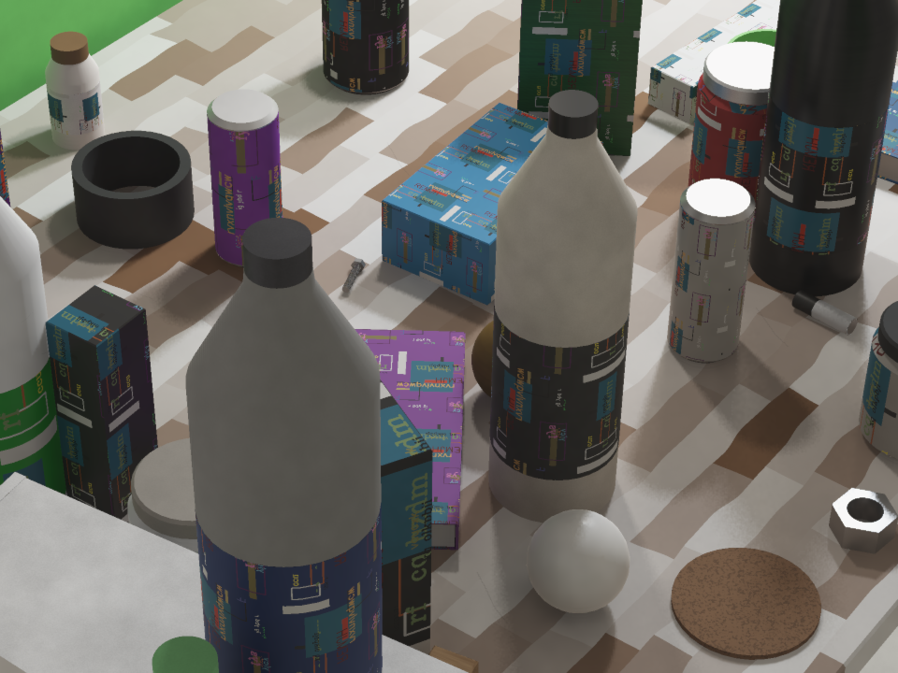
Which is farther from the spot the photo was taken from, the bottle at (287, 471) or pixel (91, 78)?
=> pixel (91, 78)
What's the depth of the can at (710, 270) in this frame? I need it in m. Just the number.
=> 1.63
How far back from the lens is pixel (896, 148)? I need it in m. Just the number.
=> 1.87
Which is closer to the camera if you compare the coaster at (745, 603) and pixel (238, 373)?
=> pixel (238, 373)
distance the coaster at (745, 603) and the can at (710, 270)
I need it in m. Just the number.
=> 0.26
